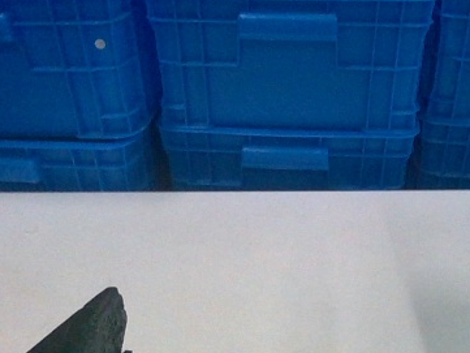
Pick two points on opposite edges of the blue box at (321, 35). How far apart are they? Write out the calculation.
Physical size ≈ 28.8 cm
Edges: (156, 34), (423, 37)
Size in pixels = √((423 - 156)² + (37 - 34)²) = 267 px
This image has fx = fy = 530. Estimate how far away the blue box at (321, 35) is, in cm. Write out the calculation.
Depth = focal length × physical size / size in pixels = 530 × 28.8 / 267 = 57.2 cm
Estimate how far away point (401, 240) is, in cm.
52.6
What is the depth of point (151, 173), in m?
0.648
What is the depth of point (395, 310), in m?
0.442
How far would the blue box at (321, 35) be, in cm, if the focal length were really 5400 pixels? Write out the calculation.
Depth = focal length × physical size / size in pixels = 5400 × 28.8 / 267 = 582.5 cm
